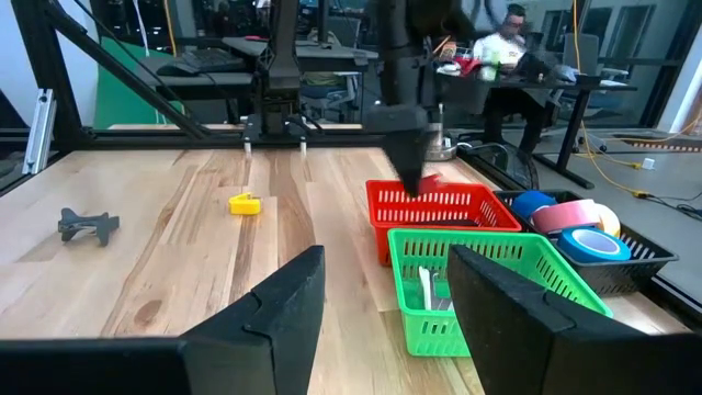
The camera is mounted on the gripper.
Right now, the black tray at pixel column 612, row 278 is 13 in from the gripper tips.
